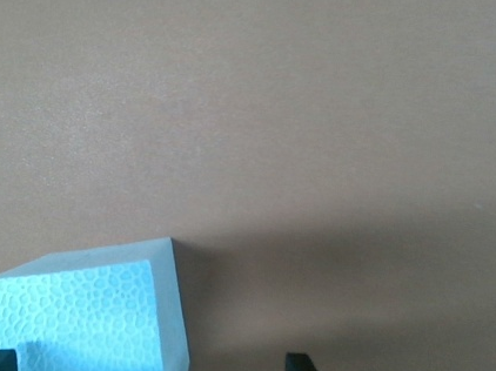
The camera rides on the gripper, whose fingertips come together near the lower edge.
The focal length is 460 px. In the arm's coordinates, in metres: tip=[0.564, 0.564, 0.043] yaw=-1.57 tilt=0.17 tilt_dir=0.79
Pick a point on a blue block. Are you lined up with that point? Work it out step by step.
Blue block: pixel (89, 342)
Spot straight below the gripper: (155, 362)
Gap right in the image ~ -0.017 m
Gap up in the image ~ 0.013 m
Image right, in the arm's axes = (cos(yaw), sin(yaw)) = (cos(-1.57), sin(-1.57)) = (0.001, -1.000)
Image up, in the arm's axes = (-sin(yaw), cos(yaw)) = (1.000, 0.001)
Move = gap right * image right + gap up * image up = -0.017 * (0.001, -1.000) + 0.013 * (1.000, 0.001) = (0.013, 0.017) m
Target = tip + move = (0.564, 0.564) + (0.013, 0.017) = (0.577, 0.581) m
Distance to move = sqrt(0.013**2 + 0.017**2) = 0.021 m
Lined up (within 0.02 m)? 0.021 >= 0.02, so no
